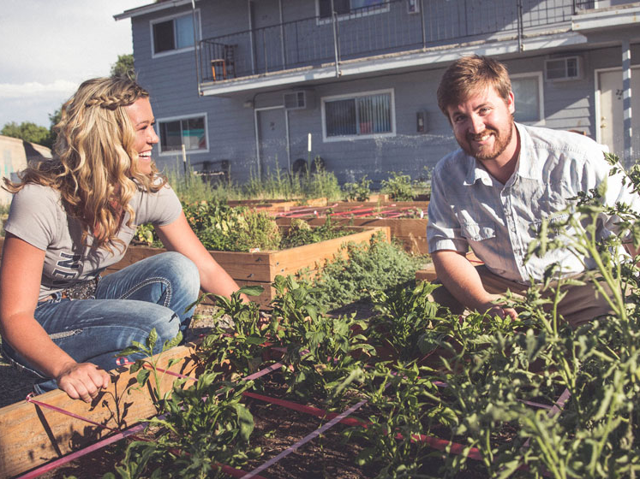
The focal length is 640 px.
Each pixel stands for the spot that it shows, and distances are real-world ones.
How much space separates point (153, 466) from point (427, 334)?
70 cm

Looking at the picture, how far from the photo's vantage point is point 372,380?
1458 millimetres

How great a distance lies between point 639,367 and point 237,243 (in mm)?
4571

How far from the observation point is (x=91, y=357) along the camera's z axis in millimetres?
2279

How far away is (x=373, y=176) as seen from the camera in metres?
14.4

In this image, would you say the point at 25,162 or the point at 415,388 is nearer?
the point at 415,388

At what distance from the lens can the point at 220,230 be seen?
5.30 m

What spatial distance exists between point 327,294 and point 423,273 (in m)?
1.15

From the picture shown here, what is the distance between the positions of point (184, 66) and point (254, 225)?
13.2 m

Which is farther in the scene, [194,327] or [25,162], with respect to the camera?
[25,162]

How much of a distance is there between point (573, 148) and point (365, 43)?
1239 cm

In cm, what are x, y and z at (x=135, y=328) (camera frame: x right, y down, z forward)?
(-64, 31, 226)

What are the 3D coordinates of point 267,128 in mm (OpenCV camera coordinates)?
(-1325, -2838, 16382)

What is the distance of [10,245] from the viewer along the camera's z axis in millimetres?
2140

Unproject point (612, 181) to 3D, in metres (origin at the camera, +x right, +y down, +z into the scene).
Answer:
(1.14, -0.23, 2.44)

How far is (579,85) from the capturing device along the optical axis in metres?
11.9

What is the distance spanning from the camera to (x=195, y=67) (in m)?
17.2

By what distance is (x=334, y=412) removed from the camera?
5.31ft

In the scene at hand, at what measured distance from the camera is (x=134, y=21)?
18216 millimetres

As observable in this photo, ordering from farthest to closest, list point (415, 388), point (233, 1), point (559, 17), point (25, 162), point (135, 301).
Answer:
point (25, 162) → point (233, 1) → point (559, 17) → point (135, 301) → point (415, 388)

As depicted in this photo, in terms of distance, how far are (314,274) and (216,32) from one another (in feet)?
44.7

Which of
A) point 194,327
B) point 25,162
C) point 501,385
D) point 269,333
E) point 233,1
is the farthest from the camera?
point 25,162

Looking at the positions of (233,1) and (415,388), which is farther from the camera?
(233,1)
